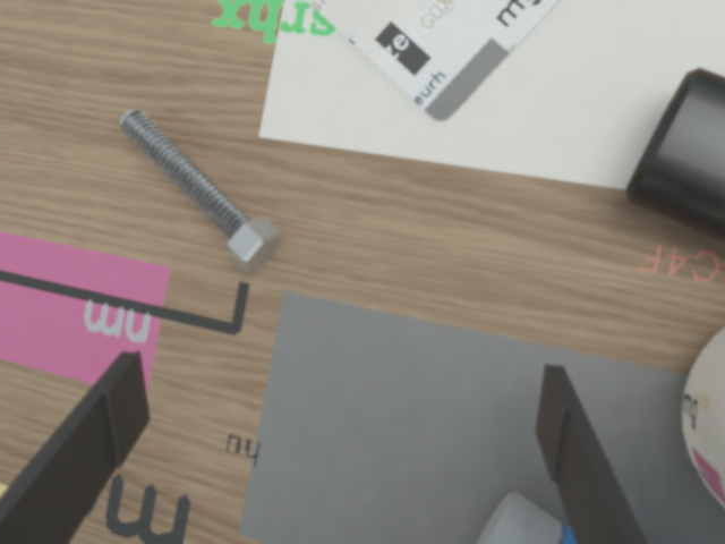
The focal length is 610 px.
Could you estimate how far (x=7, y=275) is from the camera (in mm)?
195

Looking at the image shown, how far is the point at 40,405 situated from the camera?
7.49 inches

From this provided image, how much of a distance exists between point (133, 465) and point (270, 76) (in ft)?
0.386

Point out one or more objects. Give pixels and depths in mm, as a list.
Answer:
- bolt (210, 197): 166 mm

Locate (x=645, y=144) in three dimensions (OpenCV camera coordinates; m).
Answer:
(0.068, -0.031, 0.144)

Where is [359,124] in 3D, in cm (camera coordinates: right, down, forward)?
(-0.1, -4.0, 16.5)

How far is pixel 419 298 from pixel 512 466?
47 mm

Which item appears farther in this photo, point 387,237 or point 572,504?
point 387,237

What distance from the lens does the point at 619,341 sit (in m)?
0.144

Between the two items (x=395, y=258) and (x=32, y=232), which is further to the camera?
(x=32, y=232)

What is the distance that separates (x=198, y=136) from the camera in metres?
0.178

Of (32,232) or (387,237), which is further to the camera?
(32,232)

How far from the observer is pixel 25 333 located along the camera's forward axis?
0.632 ft

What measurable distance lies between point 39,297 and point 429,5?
0.143m

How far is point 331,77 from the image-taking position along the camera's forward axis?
0.167 metres

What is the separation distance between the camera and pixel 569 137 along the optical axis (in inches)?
5.88

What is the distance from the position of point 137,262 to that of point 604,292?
12.9cm

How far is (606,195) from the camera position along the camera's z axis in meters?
0.146
